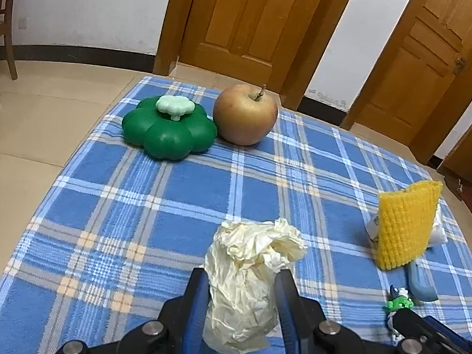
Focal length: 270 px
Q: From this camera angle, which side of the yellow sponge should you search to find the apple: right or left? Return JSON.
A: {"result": "left"}
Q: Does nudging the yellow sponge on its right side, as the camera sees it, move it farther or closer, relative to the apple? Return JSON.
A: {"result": "closer"}
